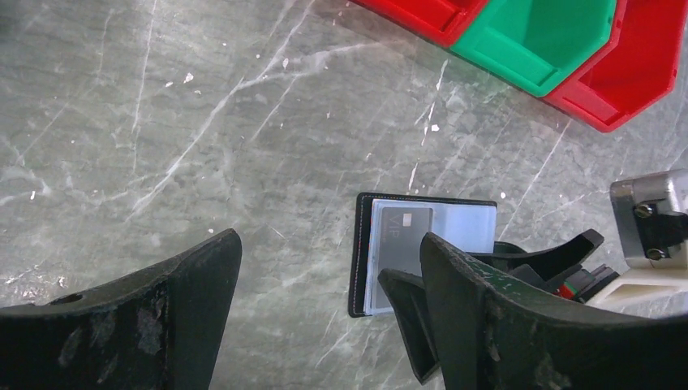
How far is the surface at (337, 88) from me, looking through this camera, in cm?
Roughly 27.4 centimetres
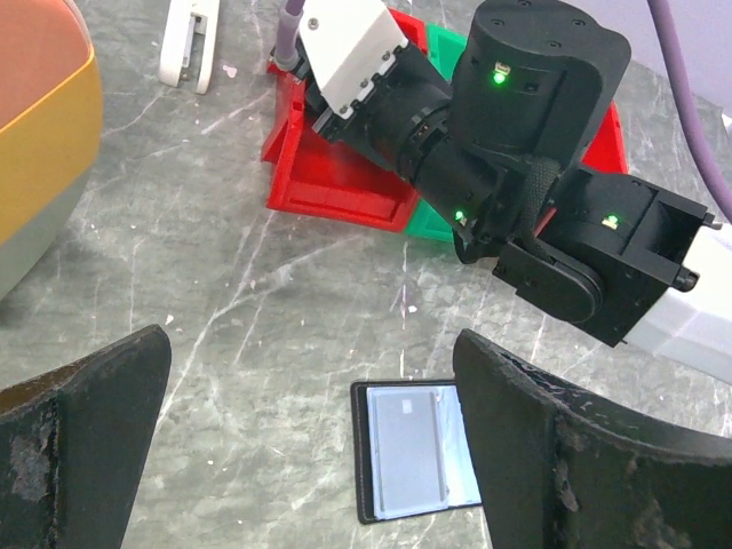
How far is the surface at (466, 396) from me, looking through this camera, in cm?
Roughly 13.5 centimetres
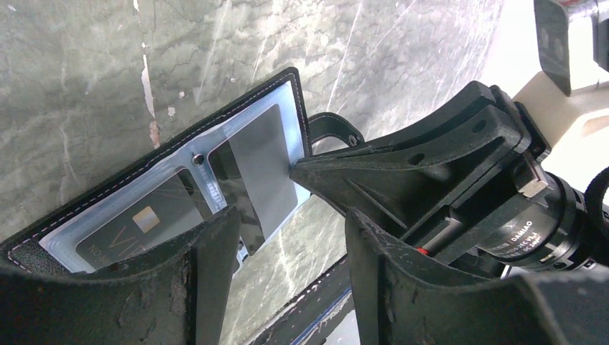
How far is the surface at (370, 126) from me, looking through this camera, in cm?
Roughly 29.1 centimetres
